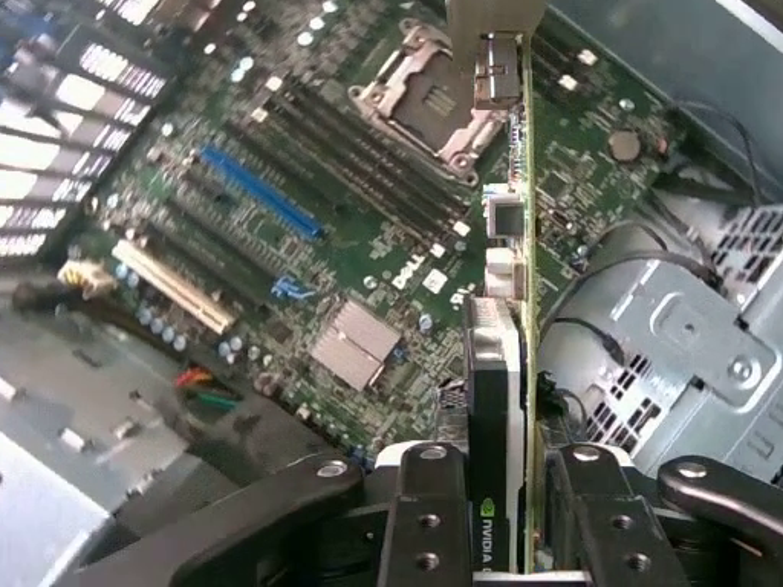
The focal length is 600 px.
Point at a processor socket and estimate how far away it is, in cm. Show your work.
Position in the image: (412, 101)
Edges: (386, 64), (495, 134)
Span in pixels = √((495 - 386)² + (134 - 64)²) = 130 px
True span ≈ 8.4 cm
Depth = focal length · true span / span in pixels = 600 · 8.4 / 130 = 38.8 cm
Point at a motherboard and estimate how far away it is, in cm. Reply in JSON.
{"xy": [289, 228], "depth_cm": 39.1}
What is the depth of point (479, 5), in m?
0.133
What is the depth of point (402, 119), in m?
0.391
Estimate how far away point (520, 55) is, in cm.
14.1
